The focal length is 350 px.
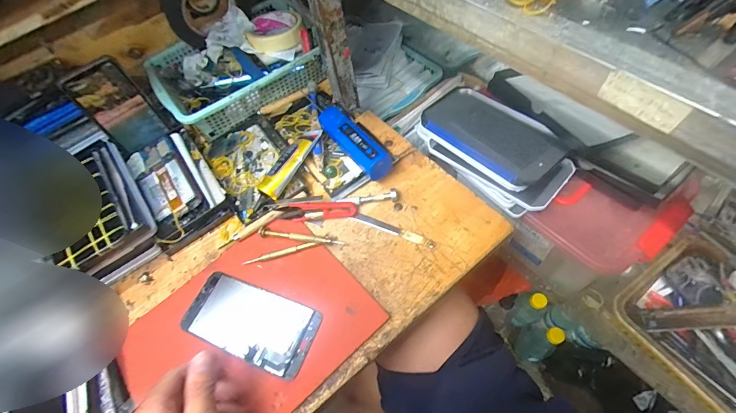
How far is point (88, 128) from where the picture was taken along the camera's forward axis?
48.5 centimetres

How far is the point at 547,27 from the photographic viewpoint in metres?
0.251

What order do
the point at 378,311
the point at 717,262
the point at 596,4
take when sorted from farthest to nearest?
the point at 717,262 > the point at 378,311 > the point at 596,4

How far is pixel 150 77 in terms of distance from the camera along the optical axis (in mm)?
516

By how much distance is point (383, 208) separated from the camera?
0.461m

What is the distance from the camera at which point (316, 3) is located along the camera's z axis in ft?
1.298

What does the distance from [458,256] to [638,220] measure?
0.230m

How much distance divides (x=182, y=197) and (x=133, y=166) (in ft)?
0.329

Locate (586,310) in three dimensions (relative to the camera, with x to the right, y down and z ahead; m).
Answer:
(0.330, 0.156, 0.532)

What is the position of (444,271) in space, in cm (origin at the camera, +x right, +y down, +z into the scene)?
(8.8, 7.5, 40.3)

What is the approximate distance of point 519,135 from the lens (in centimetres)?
44.4

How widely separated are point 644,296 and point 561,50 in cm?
45.5

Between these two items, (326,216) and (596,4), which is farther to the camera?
(326,216)

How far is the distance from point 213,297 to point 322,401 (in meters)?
0.174

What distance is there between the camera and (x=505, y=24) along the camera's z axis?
268 millimetres

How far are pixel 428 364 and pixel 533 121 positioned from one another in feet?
1.092

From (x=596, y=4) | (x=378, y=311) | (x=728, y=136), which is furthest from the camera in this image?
(x=378, y=311)

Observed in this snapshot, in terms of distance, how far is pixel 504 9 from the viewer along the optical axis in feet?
0.873

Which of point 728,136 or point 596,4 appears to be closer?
point 728,136

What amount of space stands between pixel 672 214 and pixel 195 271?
588mm

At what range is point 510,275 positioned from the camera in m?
0.680

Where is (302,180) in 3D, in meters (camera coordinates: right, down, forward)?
(-0.091, -0.036, 0.491)

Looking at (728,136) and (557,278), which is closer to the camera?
(728,136)
